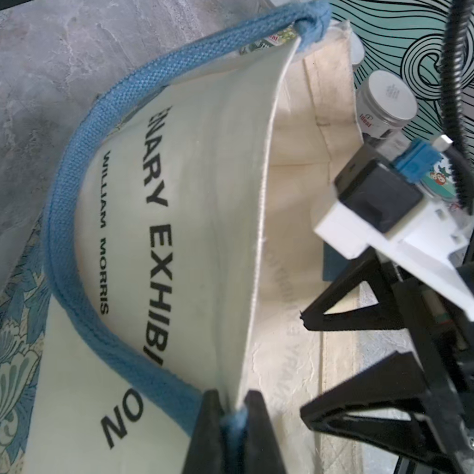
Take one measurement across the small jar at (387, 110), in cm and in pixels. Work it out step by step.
Actual size ~ 8.0 cm
Opposite edges: (361, 84), (403, 126)
Apparent size = sqrt((403 - 361)**2 + (126 - 84)**2) = 59 px
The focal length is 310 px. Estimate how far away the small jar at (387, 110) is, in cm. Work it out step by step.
Distance = focal length * actual size / apparent size = 310 * 8.0 / 59 = 42.0 cm
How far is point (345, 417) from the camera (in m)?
0.183
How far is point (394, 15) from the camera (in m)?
0.543
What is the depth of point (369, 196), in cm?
14.6
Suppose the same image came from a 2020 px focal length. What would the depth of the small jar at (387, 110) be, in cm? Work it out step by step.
Distance = focal length * actual size / apparent size = 2020 * 8.0 / 59 = 273.9 cm
